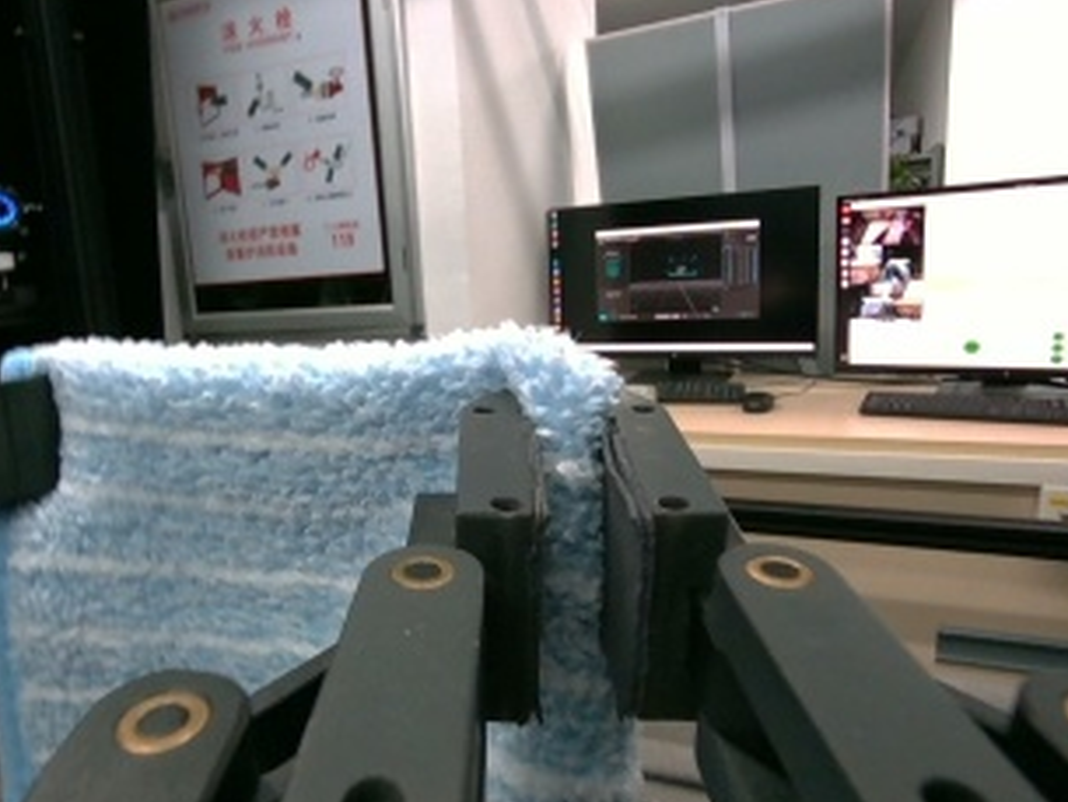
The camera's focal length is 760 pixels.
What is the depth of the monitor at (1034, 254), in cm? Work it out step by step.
Physical size ~ 35.8 cm
Edge pixels: (1033, 180), (1037, 379)
Size in the image = sqrt((1037 - 1033)**2 + (379 - 180)**2) = 199 px
Distance from the camera = focal length * physical size / size in the image = 760 * 35.8 / 199 = 136.7 cm
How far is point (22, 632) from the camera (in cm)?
15.4
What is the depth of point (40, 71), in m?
1.390
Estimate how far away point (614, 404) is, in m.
0.109
